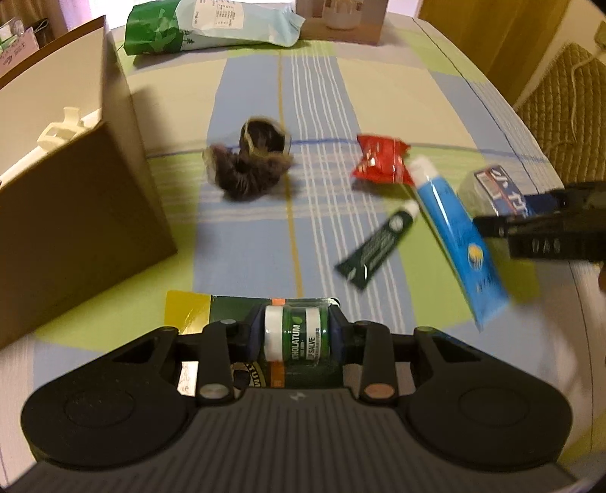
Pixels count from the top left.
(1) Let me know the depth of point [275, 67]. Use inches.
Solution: It's about 11.7 in away.
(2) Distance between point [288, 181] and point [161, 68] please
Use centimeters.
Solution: My estimate is 26.7 cm.
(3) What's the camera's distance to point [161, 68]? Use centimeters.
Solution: 29.6 cm from the camera.
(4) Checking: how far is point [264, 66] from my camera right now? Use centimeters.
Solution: Approximately 29.8 cm.
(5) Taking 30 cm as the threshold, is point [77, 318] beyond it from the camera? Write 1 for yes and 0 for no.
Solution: 0
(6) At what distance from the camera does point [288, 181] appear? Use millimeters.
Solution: It's roughly 219 mm from the lens.
